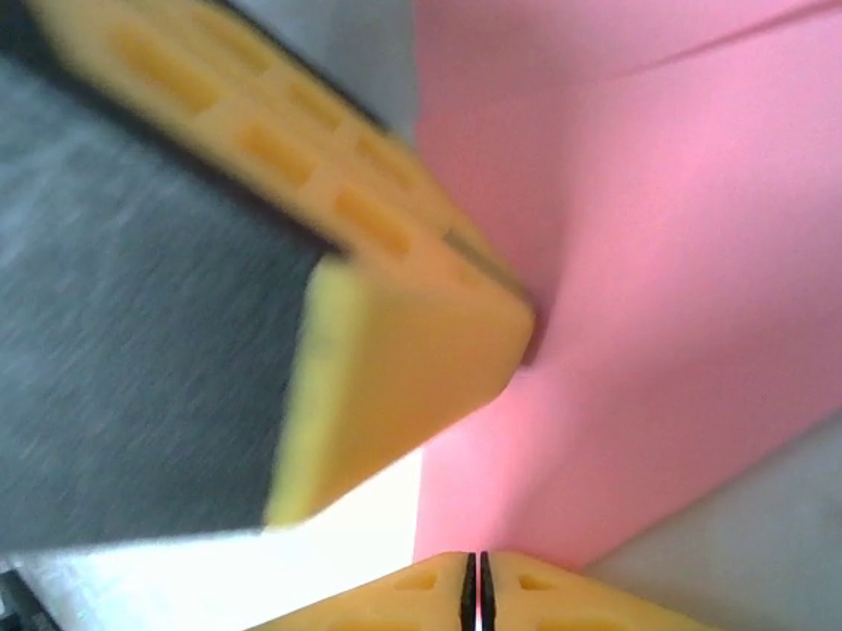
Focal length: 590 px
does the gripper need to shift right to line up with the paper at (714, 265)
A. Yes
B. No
A. Yes
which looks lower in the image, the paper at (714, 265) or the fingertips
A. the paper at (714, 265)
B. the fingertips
B. the fingertips
